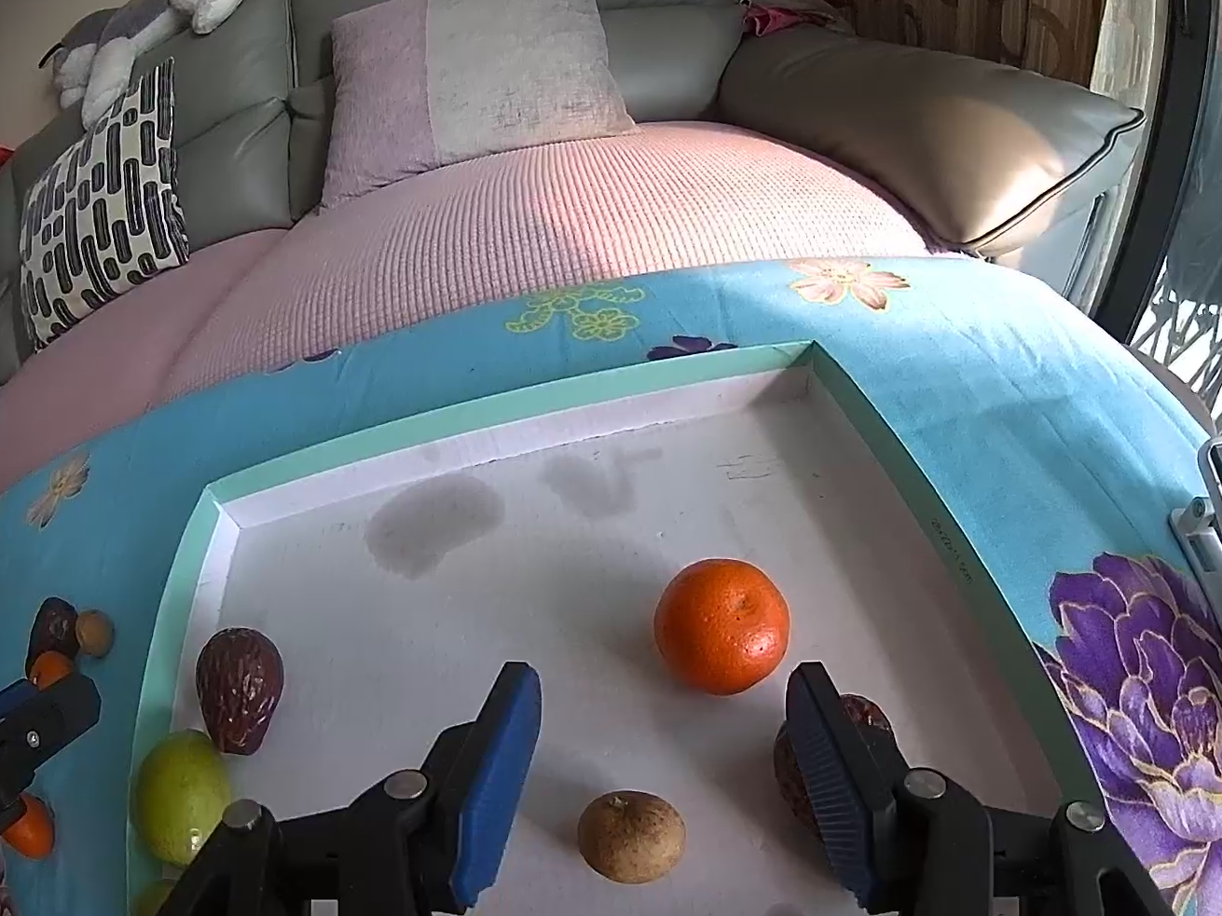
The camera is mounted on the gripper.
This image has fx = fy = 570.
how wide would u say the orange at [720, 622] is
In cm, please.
3.8 centimetres
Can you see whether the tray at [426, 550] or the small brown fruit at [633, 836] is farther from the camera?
the tray
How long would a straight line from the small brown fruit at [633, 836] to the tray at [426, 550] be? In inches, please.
5.4 inches
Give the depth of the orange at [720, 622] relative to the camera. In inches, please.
6.0 inches
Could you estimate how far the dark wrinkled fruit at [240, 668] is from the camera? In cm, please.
14.9 centimetres
